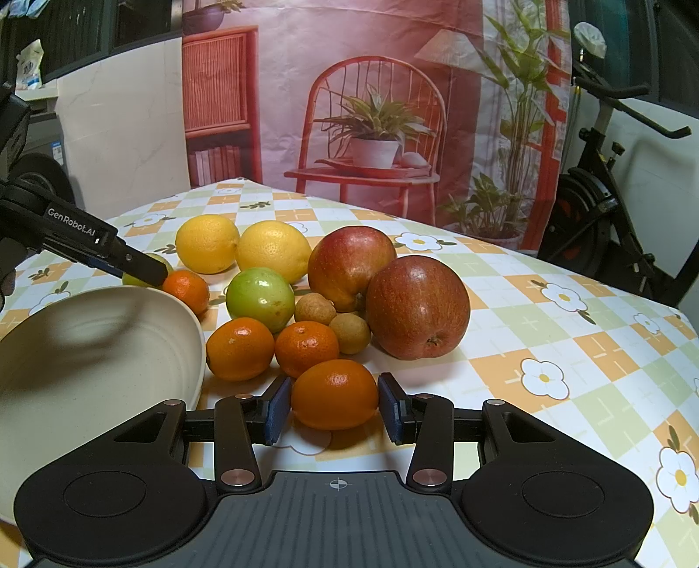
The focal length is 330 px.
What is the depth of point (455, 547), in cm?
3.8
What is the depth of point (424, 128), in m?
0.813
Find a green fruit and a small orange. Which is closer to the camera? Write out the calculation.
Green fruit: pixel (261, 294), depth ~ 19.6 cm
Small orange: pixel (336, 395), depth ~ 12.7 cm
Compare the depths: 12.7 < 19.6
Closer to the camera: small orange
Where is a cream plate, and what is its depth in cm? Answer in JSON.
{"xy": [93, 359], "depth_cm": 18.1}
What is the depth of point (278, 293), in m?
0.199
